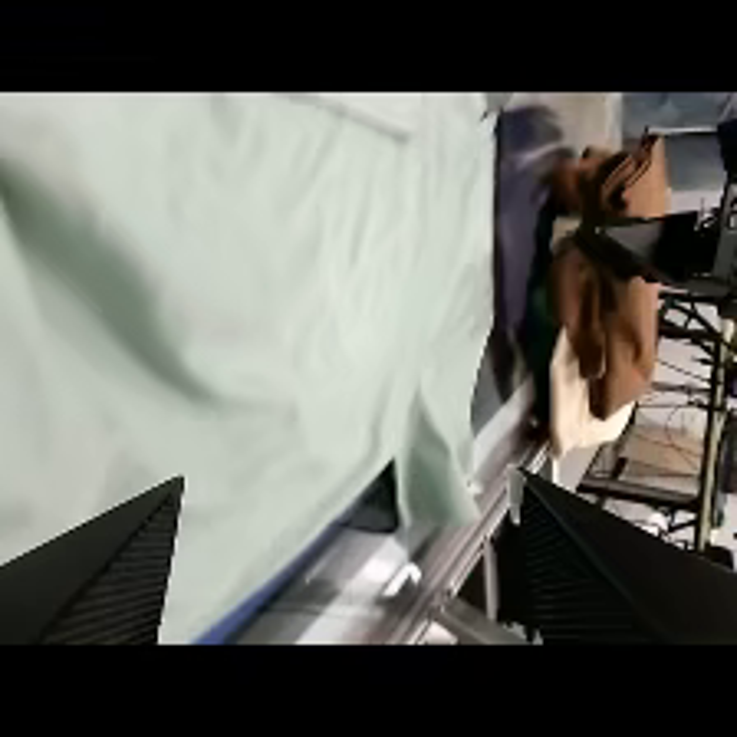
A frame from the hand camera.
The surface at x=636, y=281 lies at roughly 33 in from the camera.
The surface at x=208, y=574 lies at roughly 18 in from the camera.
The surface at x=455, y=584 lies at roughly 6 in from the camera.
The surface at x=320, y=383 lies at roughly 20 in from the camera.
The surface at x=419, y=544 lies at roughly 27 in from the camera.
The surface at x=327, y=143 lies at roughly 19 in from the camera.
